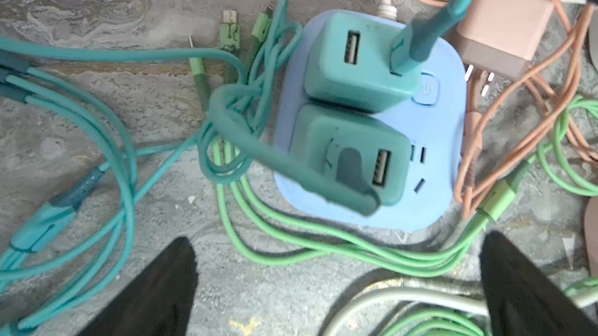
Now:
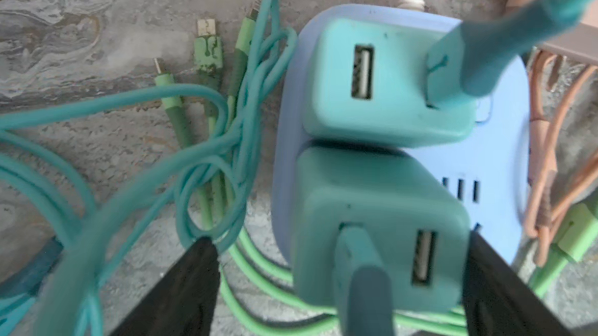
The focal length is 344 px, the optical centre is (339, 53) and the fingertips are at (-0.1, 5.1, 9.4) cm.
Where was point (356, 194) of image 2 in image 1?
[342, 122]
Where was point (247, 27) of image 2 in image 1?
[262, 19]
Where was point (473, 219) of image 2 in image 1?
[419, 174]
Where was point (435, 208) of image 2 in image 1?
[391, 137]
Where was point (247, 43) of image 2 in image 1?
[260, 31]
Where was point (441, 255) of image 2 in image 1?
[392, 167]
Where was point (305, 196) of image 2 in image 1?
[308, 124]
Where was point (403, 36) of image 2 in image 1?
[379, 29]
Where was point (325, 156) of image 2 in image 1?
[320, 107]
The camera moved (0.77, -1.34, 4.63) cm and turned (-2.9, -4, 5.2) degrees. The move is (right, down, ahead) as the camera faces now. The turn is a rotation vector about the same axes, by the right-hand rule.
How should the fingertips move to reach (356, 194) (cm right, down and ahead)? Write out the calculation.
In image 1: (342, 122)
Lens distortion: small
With the camera's turn undone = (342, 122) rotated by (2.9, 4, -5.2) degrees = (371, 103)
Parallax in y = 103 - 194 = -91 px
Pixels from centre = 103 - 53 = 50 px
Depth = (focal length · move down - pixels from centre · move ahead) / parallax = (344 · (-1.34) - 50 · 4.63) / (-91) = (-460.96 - 231.5) / (-91) = -692.46 / (-91) = 7.6 cm
Right of the camera ≈ 0.4 cm
Down from the camera ≈ 2.9 cm
From the fingertips = (right, down, depth) - fingertips = (0.4, 2.9, 7.6) - (-0.1, 5.1, 9.4) = (0.5, -2.2, -1.8) cm
If I closed now, would that point be between the fingertips? no
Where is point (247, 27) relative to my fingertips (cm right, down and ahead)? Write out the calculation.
In image 1: (262, 19)
Lens distortion: small
With the camera's turn undone = (262, 19) rotated by (2.9, 4, -5.2) degrees = (283, 8)
Parallax in x = 283 - 247 = 36 px
Pixels from centre = 283 - 339 = -56 px
Depth = (focal length · move right - pixels from centre · move ahead) / parallax = (344 · 0.77 - (-56) · 4.63) / 36 = (264.88 - (-259.28)) / 36 = 524.16 / 36 = 14.6 cm
Right of the camera = (x - centre x) · depth / focal length = (247 - 339) · 14.6 / 344 = -3.9 cm
Down from the camera = (y - centre y) · depth / focal length = (27 - 53) · 14.6 / 344 = -1.1 cm
From the fingertips = (right, down, depth) - fingertips = (-3.9, -1.1, 14.6) - (-0.1, 5.1, 9.4) = (-3.8, -6.2, 5.2) cm
If I closed now, would that point be between the fingertips? no
